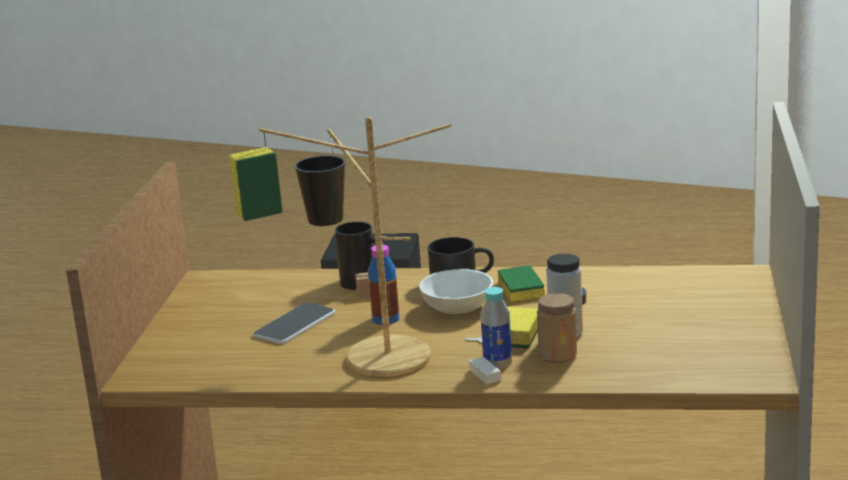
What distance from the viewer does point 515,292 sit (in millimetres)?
2693

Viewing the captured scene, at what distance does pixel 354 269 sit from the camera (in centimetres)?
278.6

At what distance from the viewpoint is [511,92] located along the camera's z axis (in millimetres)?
6056

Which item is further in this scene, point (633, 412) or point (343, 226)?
point (633, 412)

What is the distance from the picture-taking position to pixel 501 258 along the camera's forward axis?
17.255 feet

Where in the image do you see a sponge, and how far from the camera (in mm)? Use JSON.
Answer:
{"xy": [255, 183], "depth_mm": 2250}

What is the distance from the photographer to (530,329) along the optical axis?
251.2 cm

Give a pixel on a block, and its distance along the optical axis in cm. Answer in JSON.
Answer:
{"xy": [485, 370], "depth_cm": 240.1}

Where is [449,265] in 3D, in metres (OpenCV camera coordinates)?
(0.048, 0.048, 2.741)

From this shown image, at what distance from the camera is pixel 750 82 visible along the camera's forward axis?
559.9cm

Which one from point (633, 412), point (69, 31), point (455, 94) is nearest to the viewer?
point (633, 412)

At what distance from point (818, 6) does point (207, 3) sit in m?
2.721

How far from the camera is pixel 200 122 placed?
22.344ft

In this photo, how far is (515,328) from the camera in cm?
251.3

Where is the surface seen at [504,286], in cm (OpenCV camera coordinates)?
(15.2, 8.8, 273.5)

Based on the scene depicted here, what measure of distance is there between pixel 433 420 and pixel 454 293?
4.882ft

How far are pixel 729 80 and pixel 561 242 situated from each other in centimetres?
96.5

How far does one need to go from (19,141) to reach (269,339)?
4812 millimetres
